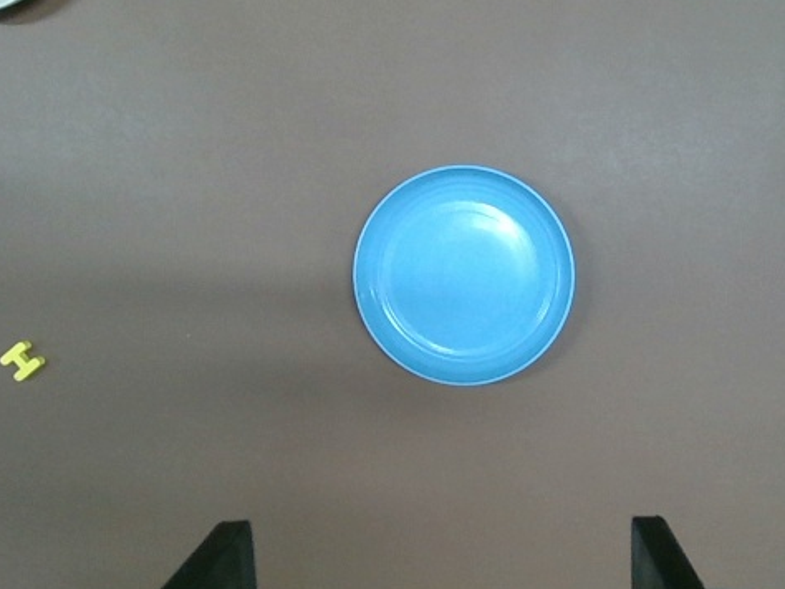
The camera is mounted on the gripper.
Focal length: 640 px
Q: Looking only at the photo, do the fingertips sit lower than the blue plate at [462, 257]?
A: Yes.
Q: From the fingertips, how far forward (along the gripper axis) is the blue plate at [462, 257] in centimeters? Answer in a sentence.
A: In the pointing direction, the distance still to close between the jaws and the blue plate at [462, 257] is 43.2 centimetres.
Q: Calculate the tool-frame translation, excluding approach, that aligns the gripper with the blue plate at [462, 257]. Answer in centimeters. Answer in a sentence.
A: The sideways and vertical offset from the gripper's axis to the blue plate at [462, 257] is 0.7 centimetres left and 4.4 centimetres up.
